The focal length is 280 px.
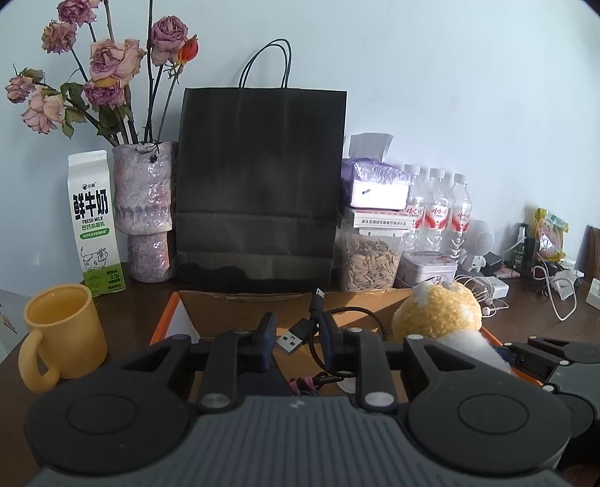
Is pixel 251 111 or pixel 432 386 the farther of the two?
pixel 251 111

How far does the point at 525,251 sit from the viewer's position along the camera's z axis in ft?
1.841

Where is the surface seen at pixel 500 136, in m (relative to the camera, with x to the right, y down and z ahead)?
(0.490, -0.275, 0.507)

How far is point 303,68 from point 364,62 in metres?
0.119

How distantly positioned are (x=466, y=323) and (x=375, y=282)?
0.301 m

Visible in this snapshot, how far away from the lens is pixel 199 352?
89 millimetres

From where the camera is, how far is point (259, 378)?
204 millimetres

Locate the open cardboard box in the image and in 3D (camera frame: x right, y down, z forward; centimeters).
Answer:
(240, 296), at (-6.4, 5.2, 30.7)

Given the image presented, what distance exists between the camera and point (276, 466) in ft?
0.128

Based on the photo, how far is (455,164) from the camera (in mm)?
525

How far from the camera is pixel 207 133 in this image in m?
0.381

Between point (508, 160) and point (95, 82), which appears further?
point (508, 160)

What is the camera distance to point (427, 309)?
17.4 centimetres

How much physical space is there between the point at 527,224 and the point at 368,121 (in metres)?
0.539

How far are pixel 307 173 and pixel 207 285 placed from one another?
0.242m

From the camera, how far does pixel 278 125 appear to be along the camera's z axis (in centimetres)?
38.6

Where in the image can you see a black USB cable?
[296, 339]

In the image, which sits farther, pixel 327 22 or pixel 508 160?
pixel 508 160

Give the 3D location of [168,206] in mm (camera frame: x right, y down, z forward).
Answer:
(-208, -70, 413)
